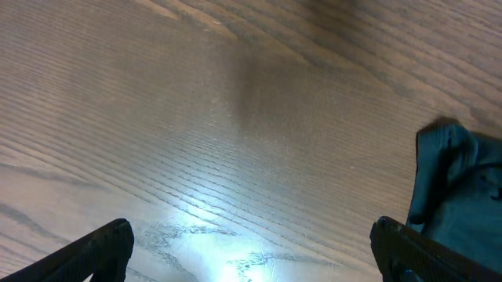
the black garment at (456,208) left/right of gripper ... Right
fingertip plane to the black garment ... 0.13 m
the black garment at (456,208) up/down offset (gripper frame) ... 0.10 m down
